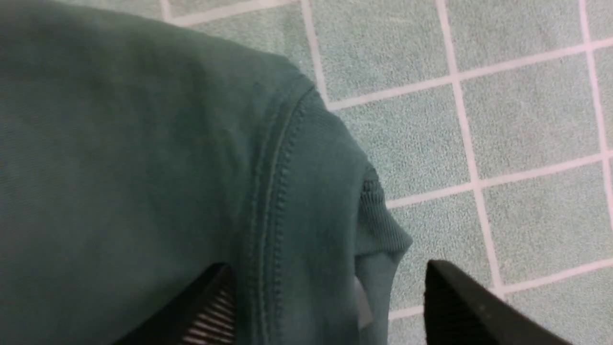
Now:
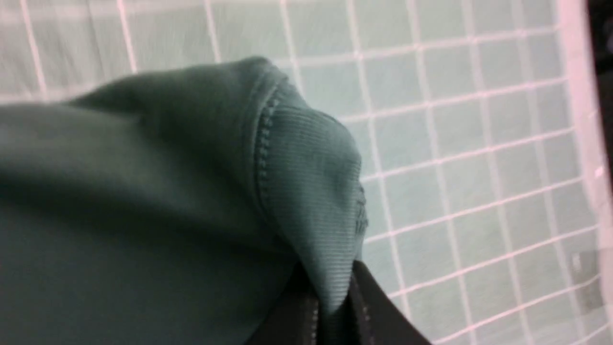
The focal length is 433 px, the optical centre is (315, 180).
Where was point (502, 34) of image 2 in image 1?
out of view
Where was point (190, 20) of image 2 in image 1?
out of view
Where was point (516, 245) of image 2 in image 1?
out of view
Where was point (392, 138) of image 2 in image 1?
out of view
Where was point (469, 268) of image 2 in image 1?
out of view
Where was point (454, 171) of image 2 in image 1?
out of view
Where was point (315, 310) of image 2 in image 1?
on the gripper
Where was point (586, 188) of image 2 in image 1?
out of view
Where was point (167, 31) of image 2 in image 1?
out of view
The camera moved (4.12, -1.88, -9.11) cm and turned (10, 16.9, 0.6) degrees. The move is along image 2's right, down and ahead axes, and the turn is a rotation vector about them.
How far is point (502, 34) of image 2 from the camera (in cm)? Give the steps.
Same point in image 1: out of view, so can't triangulate
Estimated depth ≈ 35.5 cm
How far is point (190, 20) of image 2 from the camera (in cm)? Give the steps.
Same point in image 1: out of view, so can't triangulate
Estimated depth ≈ 27.2 cm
